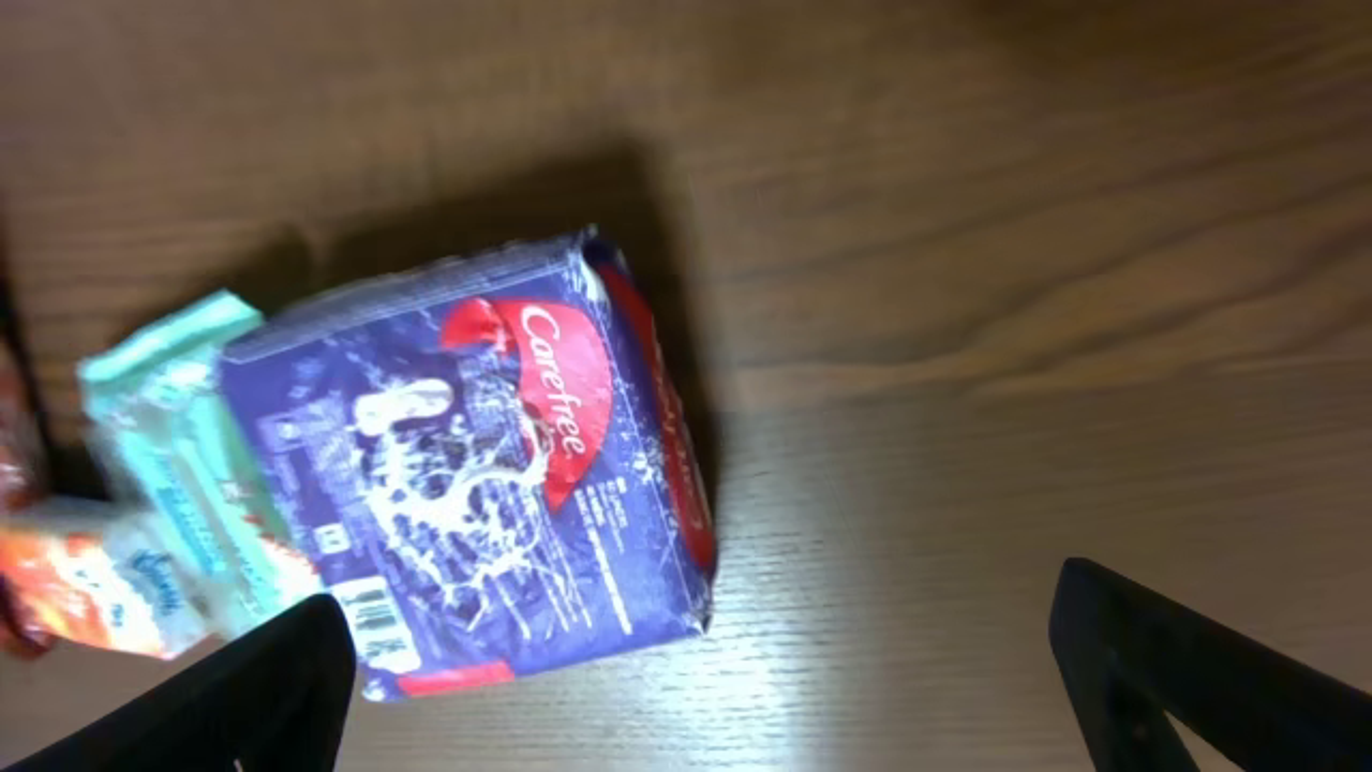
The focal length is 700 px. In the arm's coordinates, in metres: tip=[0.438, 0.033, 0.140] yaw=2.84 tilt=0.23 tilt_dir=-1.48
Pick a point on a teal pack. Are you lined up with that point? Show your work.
Teal pack: pixel (168, 440)
Spot straight below the gripper: (722, 393)
Offset right in the picture ~ -0.167 m
Offset up in the picture ~ -0.007 m
Picture right, in the arm's axes = (cos(yaw), sin(yaw)) = (cos(2.84), sin(2.84)) = (-0.955, 0.297)
Picture up, in the arm's axes = (-sin(yaw), cos(yaw)) = (-0.297, -0.955)
Move = offset right * picture right + offset up * picture up = -0.167 * (-0.955, 0.297) + (-0.007) * (-0.297, -0.955) = (0.162, -0.043) m
Target = tip + move = (0.438, 0.033) + (0.162, -0.043) = (0.600, -0.010) m
Length of the move = sqrt(0.162**2 + (-0.043)**2) = 0.168 m
Lined up (within 0.02 m)? 0.168 >= 0.02, so no
